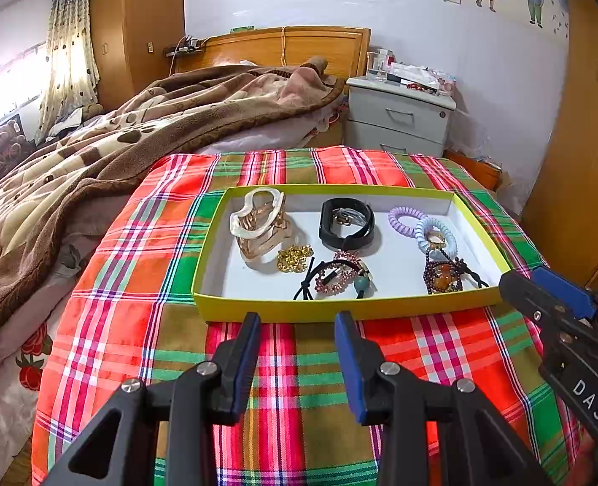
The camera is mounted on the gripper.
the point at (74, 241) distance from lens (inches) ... 12.9
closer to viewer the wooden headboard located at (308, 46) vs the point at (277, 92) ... point at (277, 92)
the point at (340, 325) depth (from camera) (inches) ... 4.2
